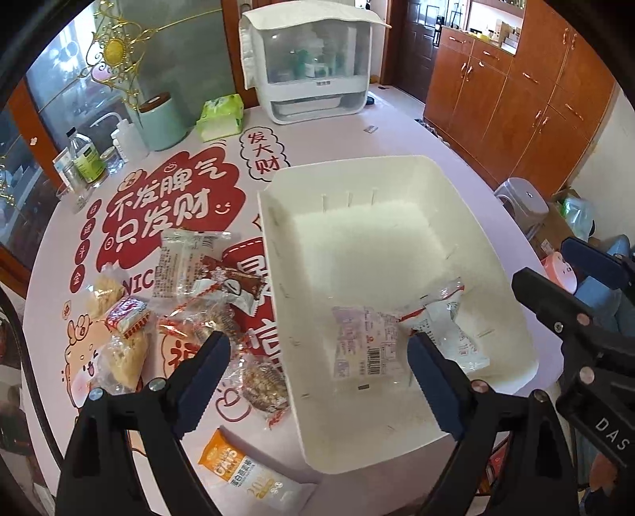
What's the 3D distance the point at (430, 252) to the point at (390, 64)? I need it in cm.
About 328.0cm.
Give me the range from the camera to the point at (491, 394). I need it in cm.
About 6.0cm.
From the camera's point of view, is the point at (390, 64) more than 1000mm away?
Yes.
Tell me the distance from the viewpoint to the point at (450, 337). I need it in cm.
About 20.0cm.
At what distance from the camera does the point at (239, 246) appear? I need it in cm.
About 33.3cm.
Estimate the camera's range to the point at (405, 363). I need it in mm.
About 223mm.
